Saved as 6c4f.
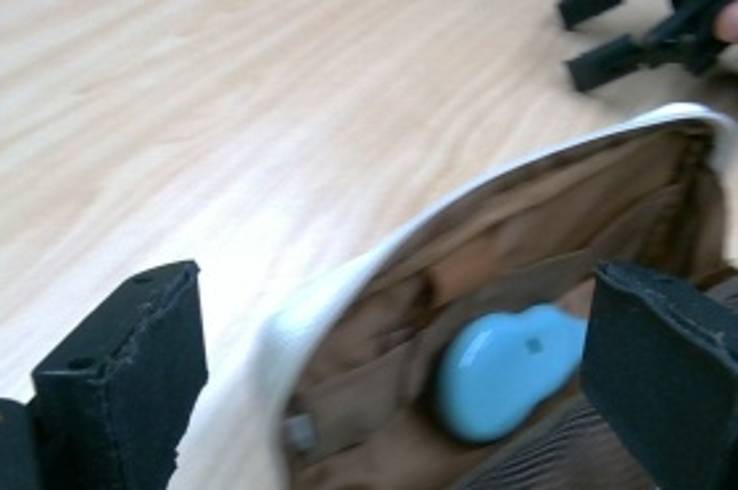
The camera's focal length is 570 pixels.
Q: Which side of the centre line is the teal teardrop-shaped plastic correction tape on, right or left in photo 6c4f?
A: Right.
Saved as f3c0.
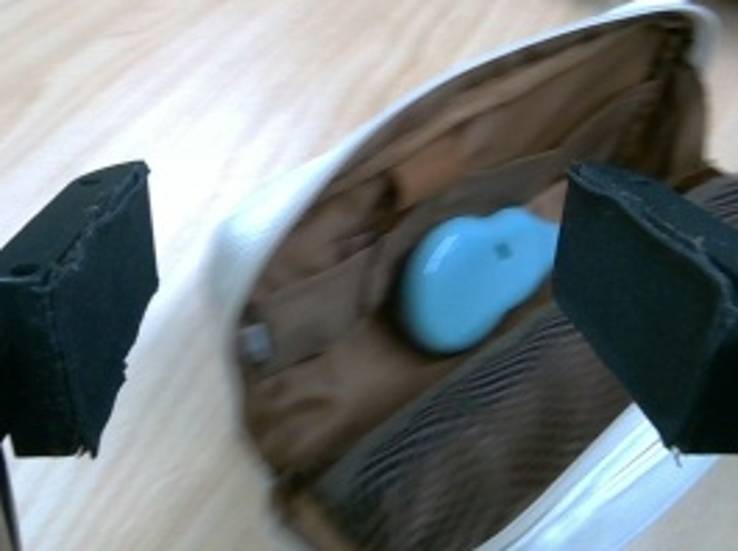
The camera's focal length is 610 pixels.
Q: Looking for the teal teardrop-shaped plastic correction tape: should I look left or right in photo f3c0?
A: Right.
